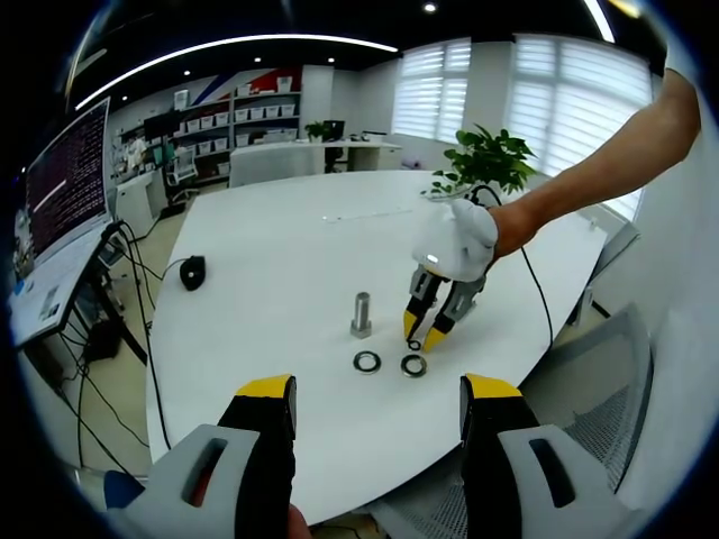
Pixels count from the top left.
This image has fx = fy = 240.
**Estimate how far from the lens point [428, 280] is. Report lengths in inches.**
11.5 in

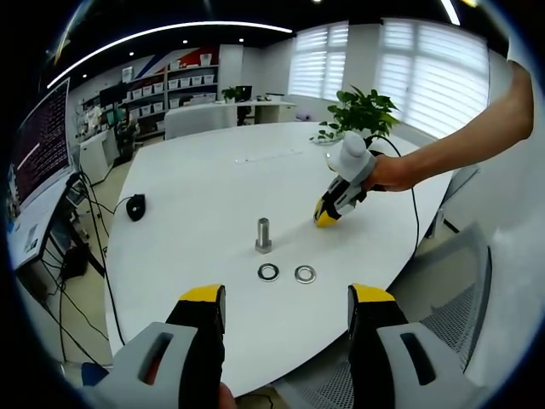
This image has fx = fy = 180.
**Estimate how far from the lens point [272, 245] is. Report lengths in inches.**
13.4 in

